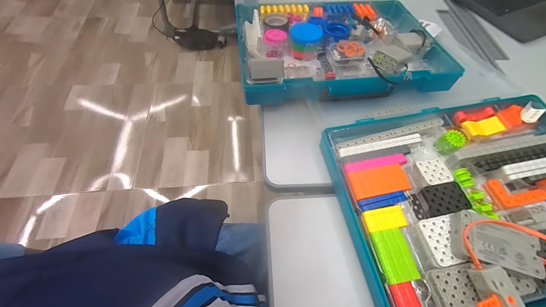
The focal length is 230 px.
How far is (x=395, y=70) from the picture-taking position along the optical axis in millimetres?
395

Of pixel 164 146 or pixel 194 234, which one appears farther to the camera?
pixel 164 146

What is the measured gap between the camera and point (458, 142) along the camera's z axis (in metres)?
0.334

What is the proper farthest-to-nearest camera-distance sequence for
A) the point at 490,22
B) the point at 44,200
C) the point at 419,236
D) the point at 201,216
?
the point at 44,200 > the point at 490,22 > the point at 201,216 > the point at 419,236

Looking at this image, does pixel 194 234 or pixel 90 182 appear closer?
pixel 194 234

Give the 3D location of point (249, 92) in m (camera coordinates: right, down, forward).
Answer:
(-0.035, -0.091, 0.348)

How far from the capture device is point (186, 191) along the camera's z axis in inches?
38.15

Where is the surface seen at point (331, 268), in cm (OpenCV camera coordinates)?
(7.2, 14.1, 28.8)

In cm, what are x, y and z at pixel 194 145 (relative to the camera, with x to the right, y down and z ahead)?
(-35.7, -3.6, 106.4)

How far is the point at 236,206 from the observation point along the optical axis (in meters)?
0.955

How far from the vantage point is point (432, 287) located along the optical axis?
246mm

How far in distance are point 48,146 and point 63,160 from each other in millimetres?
114

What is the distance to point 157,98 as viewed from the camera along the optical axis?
1.216m

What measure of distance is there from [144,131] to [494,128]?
117.6 cm

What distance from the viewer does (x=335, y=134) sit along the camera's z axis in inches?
13.39

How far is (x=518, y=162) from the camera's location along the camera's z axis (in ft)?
1.036

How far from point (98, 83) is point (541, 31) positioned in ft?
5.383

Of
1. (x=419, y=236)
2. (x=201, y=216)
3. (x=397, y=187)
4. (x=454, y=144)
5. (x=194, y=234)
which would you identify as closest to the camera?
(x=419, y=236)

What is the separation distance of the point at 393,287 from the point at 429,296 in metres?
0.036

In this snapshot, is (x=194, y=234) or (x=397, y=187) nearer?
(x=397, y=187)

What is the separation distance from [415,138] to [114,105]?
133.4 centimetres

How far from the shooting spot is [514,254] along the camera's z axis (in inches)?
9.54

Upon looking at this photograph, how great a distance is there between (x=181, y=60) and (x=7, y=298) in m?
1.294
